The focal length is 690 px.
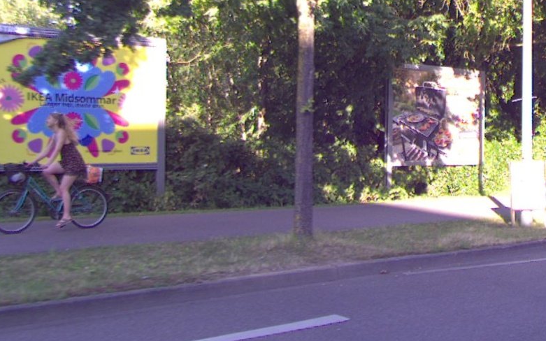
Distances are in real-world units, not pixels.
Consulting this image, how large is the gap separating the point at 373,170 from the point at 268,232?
8923 mm

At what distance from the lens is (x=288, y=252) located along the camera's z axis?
874 centimetres

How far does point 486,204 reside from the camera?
1550 cm

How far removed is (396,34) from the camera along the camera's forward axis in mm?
16551

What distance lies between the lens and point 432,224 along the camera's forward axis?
12114 millimetres

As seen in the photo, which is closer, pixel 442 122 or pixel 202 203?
pixel 202 203

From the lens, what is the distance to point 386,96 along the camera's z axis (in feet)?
62.6

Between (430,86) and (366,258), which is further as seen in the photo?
(430,86)

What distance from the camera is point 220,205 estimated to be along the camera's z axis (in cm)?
1610

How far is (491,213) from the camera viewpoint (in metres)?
13.7

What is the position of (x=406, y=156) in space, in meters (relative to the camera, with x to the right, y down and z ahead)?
(3.81, -0.38, 19.44)

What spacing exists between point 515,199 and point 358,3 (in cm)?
580

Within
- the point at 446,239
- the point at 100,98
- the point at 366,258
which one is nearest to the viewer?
the point at 366,258

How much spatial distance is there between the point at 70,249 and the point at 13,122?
639cm

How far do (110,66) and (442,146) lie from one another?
965 centimetres

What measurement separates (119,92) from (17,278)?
857 cm

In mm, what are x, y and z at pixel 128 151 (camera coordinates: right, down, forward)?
(-3087, -418, 15995)

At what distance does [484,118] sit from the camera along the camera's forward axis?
2391cm

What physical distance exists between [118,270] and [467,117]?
14.9 metres

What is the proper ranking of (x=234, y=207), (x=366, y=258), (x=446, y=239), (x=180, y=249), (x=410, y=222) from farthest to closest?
1. (x=234, y=207)
2. (x=410, y=222)
3. (x=446, y=239)
4. (x=180, y=249)
5. (x=366, y=258)

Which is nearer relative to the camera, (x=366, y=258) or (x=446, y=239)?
(x=366, y=258)

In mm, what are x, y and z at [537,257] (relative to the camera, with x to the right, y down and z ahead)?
(3676, 1174, 9243)

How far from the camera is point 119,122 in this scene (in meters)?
15.9
